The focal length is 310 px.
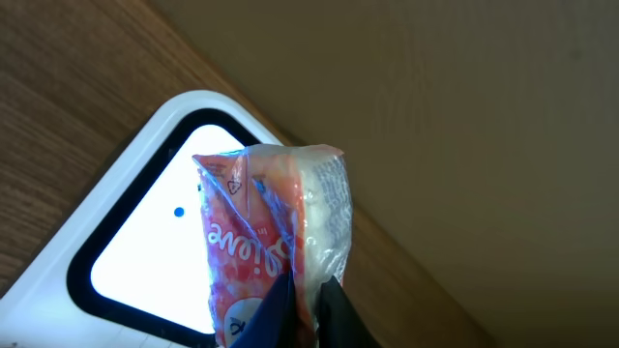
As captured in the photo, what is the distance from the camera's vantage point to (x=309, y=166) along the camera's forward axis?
0.302 ft

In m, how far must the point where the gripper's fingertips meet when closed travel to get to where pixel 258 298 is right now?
0.02

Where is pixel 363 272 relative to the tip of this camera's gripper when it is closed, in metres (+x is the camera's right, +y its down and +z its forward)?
(0.062, 0.072, 0.245)

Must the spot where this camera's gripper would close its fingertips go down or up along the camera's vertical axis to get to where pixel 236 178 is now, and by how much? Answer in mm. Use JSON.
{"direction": "up", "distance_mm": 33}

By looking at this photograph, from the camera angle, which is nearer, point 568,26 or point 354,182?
point 568,26

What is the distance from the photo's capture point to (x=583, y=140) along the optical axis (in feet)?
0.68

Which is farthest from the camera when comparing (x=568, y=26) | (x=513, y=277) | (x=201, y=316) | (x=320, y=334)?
(x=513, y=277)

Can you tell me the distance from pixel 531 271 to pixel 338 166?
15.53 inches

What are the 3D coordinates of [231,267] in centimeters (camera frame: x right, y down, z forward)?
(-2.4, 3.1, 10.2)

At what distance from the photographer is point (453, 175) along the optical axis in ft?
0.89

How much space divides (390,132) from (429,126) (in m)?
0.03

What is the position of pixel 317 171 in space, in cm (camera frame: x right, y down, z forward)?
(0.3, -0.1, 9.4)

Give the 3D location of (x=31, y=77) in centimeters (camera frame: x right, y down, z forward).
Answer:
(-13.7, -4.8, 15.5)

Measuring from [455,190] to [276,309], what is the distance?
26.4cm

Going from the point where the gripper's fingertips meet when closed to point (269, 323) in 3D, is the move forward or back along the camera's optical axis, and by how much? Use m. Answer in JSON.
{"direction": "back", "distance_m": 0.031}

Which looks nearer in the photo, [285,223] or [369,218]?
[285,223]

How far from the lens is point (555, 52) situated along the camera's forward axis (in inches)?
6.64

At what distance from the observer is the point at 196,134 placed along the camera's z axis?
12.1 cm

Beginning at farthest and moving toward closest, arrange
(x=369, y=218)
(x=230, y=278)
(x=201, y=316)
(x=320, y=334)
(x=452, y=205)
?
(x=369, y=218), (x=452, y=205), (x=201, y=316), (x=230, y=278), (x=320, y=334)

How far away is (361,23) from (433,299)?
1.388 feet

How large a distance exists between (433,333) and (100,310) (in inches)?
18.04

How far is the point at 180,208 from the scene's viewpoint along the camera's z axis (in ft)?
0.39

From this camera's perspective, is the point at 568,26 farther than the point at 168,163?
Yes

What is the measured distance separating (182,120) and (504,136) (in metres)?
0.22

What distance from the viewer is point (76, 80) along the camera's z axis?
0.17m

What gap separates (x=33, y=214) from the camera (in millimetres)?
146

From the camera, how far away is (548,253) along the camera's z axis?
332 millimetres
